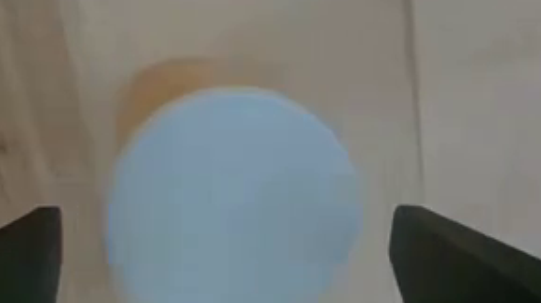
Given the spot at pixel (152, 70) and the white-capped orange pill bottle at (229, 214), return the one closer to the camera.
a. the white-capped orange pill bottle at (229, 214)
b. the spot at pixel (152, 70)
a

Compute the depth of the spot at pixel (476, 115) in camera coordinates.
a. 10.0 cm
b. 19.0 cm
b

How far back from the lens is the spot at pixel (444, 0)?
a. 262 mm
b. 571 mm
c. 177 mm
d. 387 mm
c

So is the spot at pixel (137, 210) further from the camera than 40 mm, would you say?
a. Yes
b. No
a

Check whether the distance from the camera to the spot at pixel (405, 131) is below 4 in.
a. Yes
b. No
b

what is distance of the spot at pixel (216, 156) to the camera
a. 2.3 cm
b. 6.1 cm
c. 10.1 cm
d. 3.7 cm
c

